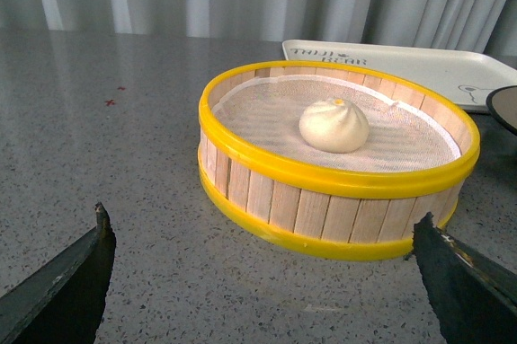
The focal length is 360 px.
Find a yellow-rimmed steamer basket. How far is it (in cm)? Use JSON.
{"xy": [328, 212], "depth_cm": 21.6}
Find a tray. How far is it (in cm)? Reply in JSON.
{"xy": [464, 76], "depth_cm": 59.4}
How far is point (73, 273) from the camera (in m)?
0.076
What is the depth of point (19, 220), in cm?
25.3
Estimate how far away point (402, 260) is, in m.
0.236
